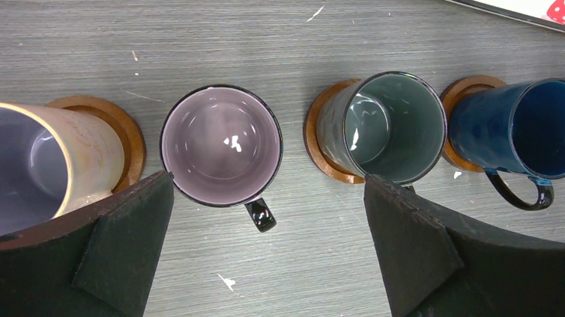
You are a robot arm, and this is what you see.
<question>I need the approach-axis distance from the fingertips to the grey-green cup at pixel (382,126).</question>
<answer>around 14.6 cm</answer>
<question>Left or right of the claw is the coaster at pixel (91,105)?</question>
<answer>left</answer>
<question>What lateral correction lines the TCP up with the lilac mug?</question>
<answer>4.8 cm left</answer>
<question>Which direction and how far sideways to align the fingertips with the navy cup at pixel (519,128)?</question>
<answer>26.9 cm right</answer>
